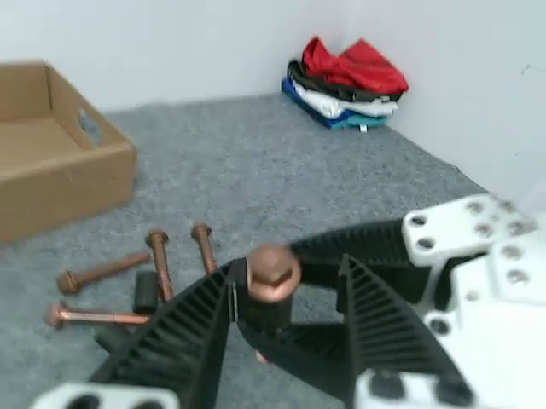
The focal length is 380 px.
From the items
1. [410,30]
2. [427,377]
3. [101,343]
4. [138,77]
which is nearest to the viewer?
[427,377]

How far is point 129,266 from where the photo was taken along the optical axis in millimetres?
332

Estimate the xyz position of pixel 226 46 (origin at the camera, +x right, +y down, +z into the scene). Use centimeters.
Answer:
(-7.0, -24.4, 59.6)

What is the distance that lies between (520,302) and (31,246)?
351 mm

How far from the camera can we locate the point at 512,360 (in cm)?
9.6

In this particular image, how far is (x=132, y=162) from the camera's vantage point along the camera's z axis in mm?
357

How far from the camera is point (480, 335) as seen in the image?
10.3cm

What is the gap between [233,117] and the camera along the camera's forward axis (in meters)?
0.602

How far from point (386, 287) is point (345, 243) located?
0.156 ft

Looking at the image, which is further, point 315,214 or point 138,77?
point 138,77

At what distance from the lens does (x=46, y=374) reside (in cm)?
25.5

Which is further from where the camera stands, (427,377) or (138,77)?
(138,77)

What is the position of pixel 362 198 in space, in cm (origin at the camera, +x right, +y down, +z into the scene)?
(12.2, -0.9, 52.1)

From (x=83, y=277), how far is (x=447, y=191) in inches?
20.43

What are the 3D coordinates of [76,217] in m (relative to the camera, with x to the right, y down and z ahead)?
(-0.175, 0.012, 0.347)

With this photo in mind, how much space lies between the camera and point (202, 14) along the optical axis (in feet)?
1.770

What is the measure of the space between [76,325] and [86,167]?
0.127 m

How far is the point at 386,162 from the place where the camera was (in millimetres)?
621

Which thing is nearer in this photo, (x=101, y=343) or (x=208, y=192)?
(x=101, y=343)

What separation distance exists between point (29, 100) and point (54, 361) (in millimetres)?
310

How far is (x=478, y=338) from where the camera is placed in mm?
102

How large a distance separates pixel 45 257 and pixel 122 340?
11.2 cm

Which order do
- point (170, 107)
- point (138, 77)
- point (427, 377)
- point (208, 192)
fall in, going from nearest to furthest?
point (427, 377), point (208, 192), point (138, 77), point (170, 107)
